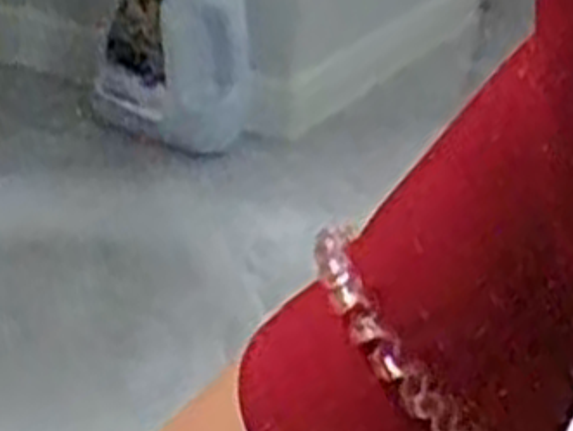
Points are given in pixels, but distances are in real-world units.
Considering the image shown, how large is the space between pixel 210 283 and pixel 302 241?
0.17 metres

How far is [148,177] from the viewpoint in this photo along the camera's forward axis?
5.311 feet

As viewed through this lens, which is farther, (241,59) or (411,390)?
(241,59)

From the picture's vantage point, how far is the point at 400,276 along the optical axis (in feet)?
0.86

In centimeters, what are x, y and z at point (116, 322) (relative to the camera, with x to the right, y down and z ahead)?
(-20.1, 12.7, 157.9)

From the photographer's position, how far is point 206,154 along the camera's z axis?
1724 millimetres

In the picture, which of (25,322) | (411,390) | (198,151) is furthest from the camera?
(198,151)

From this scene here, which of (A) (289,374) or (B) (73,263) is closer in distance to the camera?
(A) (289,374)

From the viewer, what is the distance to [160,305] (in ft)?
5.29

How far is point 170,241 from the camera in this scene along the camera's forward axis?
163.0 centimetres

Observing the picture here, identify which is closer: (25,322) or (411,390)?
(411,390)

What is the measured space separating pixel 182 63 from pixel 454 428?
4.983ft

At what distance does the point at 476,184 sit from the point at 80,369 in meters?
1.34

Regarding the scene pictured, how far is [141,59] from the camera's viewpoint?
170.4cm

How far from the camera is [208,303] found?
1.70m

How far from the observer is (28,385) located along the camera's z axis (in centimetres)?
153.7

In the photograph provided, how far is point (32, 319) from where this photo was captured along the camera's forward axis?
1.49 m

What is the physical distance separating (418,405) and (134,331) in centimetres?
136.0

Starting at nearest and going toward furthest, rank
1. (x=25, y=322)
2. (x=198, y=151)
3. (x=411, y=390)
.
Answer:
(x=411, y=390), (x=25, y=322), (x=198, y=151)

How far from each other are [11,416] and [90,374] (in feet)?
0.36

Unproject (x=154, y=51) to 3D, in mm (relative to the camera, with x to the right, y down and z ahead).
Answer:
(-170, -213, 1735)

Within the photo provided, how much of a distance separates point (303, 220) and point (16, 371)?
0.49 m

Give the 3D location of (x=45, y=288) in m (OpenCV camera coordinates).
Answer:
(-0.268, 0.081, 1.484)
